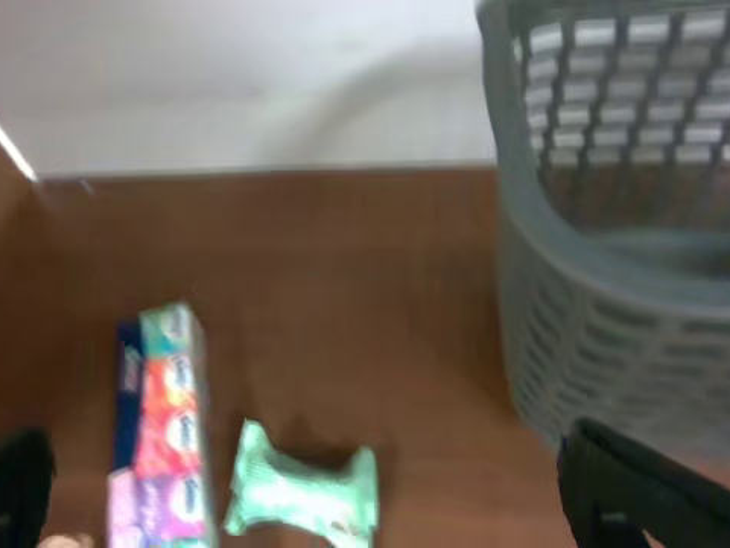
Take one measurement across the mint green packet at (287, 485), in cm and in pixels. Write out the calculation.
True size ≈ 11.6 cm
Edge pixels: (234, 476), (377, 501)
Size in the image = √((377 − 234)² + (501 − 476)²) = 145 px
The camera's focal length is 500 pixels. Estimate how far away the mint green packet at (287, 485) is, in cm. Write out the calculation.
Depth = focal length × true size ÷ size in the image = 500 × 11.6 ÷ 145 = 40.0 cm
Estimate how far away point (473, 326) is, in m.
0.496
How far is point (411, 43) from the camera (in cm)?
53.1
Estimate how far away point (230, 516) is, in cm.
39.8
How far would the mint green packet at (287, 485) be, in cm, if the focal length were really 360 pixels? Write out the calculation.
Depth = focal length × true size ÷ size in the image = 360 × 11.6 ÷ 145 = 28.8 cm
